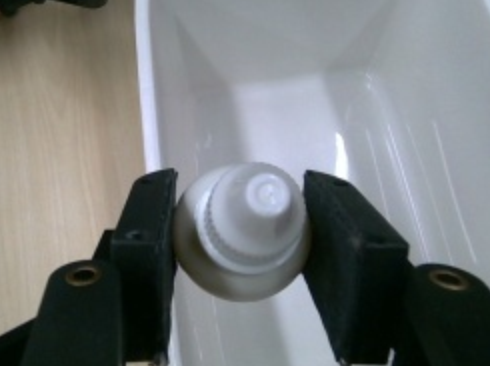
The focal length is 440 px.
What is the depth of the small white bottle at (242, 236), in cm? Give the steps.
Real span ≈ 2.8 cm
Endpoints: (242, 165), (242, 301)
Span in pixels = 301 - 165 = 136 px
Depth = focal length * real span / span in pixels = 440 * 2.8 / 136 = 9.1 cm
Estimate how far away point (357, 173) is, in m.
0.318
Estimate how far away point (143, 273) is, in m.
0.073
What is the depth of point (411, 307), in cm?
6.7
